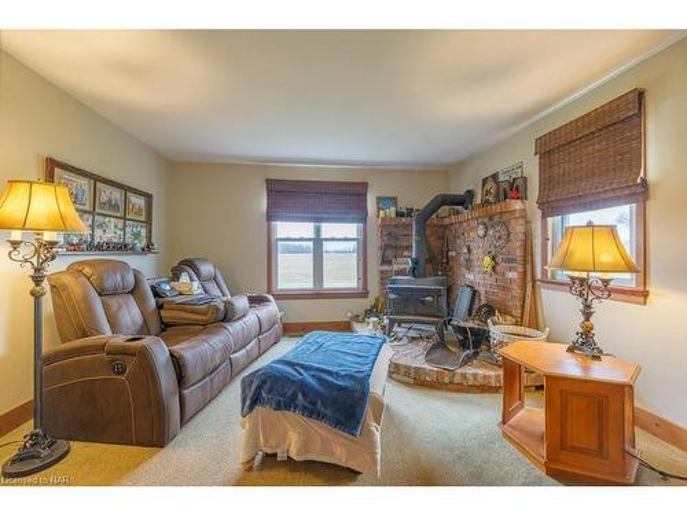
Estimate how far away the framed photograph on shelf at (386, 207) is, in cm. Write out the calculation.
Edge pixels: (376, 206), (397, 206)
True span ≈ 32.3 cm
Span in the image = 397 - 376 = 21 px
Focal length ≈ 300 px
Distance = focal length * true span / span in the image = 300 * 32.3 / 21 = 461.4 cm
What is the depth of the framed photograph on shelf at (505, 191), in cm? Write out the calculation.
Edge pixels: (505, 180), (504, 200)
True span ≈ 23.0 cm
Span in the image = sqrt((505 - 504)^2 + (200 - 180)^2) = 20 px
Distance = focal length * true span / span in the image = 300 * 23.0 / 20 = 345.0 cm
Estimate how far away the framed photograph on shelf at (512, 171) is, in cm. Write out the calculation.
Edge pixels: (498, 176), (524, 167)
True span ≈ 30.1 cm
Span in the image = sqrt((524 - 498)^2 + (176 - 167)^2) = 28 px
Distance = focal length * true span / span in the image = 300 * 30.1 / 28 = 322.5 cm
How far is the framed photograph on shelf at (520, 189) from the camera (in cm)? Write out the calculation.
Edge pixels: (521, 176), (521, 200)
True span ≈ 25.0 cm
Span in the image = 200 - 176 = 24 px
Distance = focal length * true span / span in the image = 300 * 25.0 / 24 = 312.5 cm
